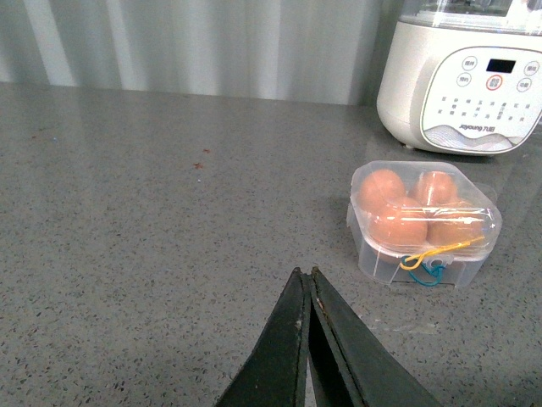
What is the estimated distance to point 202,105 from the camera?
0.66 metres

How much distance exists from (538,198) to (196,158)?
1.391 feet

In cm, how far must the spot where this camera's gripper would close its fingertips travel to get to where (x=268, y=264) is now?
17.0

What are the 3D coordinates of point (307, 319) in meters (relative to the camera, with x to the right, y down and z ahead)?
(0.009, 0.025, 0.078)

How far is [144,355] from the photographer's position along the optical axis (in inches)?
7.81

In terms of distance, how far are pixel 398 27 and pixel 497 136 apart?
210 mm

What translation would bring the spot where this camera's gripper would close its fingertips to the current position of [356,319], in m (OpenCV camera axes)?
(0.011, 0.004, -0.025)

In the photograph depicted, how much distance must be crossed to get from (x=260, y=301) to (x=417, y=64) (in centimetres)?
38.3

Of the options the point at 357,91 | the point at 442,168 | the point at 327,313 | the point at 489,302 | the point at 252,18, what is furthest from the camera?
the point at 357,91

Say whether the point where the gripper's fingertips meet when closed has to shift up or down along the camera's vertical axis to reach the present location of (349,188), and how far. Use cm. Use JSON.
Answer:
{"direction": "up", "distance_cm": 4.5}

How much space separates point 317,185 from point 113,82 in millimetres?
548

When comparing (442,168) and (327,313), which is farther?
(442,168)

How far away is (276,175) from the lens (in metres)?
0.41

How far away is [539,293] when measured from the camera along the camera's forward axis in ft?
0.85

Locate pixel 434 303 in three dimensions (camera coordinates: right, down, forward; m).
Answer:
(0.119, 0.069, 0.245)

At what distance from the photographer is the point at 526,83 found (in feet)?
1.34

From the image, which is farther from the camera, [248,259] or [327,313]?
[248,259]

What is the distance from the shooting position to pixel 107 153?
17.31 inches

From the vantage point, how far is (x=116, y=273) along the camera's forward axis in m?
0.25

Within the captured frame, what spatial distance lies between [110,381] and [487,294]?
0.27 metres

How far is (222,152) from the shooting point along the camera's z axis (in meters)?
0.46

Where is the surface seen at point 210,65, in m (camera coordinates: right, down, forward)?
(-0.121, -0.288, 0.680)

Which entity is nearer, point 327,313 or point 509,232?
point 327,313

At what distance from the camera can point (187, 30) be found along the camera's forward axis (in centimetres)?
64.8

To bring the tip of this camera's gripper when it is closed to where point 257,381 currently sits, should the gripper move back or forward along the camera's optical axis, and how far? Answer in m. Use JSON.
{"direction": "back", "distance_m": 0.042}

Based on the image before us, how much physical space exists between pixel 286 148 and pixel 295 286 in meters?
0.41

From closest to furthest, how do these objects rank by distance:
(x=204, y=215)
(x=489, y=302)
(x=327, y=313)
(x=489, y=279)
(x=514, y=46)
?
(x=327, y=313) → (x=489, y=302) → (x=489, y=279) → (x=204, y=215) → (x=514, y=46)
